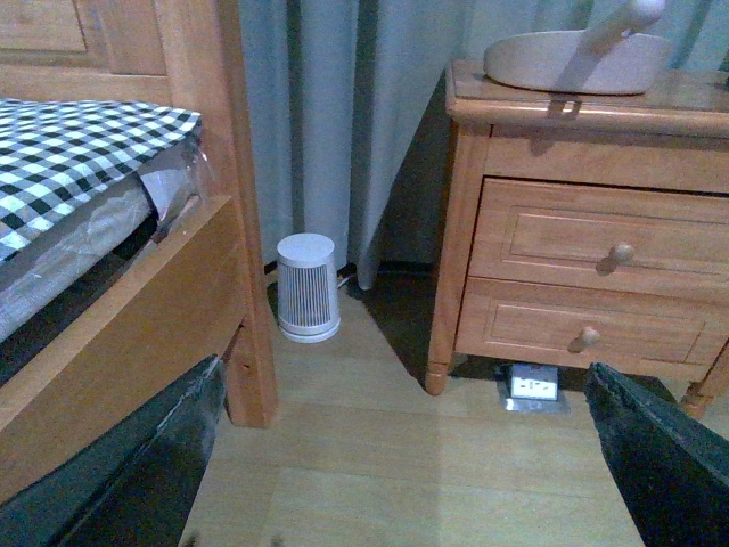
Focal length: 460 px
**Forward distance along the tool axis, fingertips to the black-and-white checked sheet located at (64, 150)?
A: 0.24 m
B: 0.43 m**
A

**How far is the black-and-white checked sheet laterally from where the fingertips are?
A: 0.22 m right
B: 0.22 m left**
B

